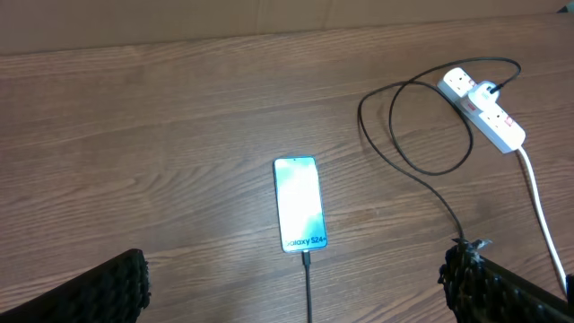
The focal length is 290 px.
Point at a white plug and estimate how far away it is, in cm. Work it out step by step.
Pixel: (469, 94)
Opposite edges: (451, 71), (522, 142)
Size in the image = √((522 − 451)² + (142 − 71)²) = 100 px
Actual size ≈ 20.3 cm
Depth = focal length × actual size ÷ size in the image = 290 × 20.3 ÷ 100 = 58.9 cm
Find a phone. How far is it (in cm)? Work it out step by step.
Pixel: (300, 205)
Opposite edges: (293, 157), (305, 250)
Size in the image = √((305 − 293)² + (250 − 157)²) = 94 px
Actual size ≈ 15.7 cm
Depth = focal length × actual size ÷ size in the image = 290 × 15.7 ÷ 94 = 48.4 cm
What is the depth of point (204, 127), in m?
0.512
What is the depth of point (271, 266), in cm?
46.4
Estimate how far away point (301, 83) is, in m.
0.572
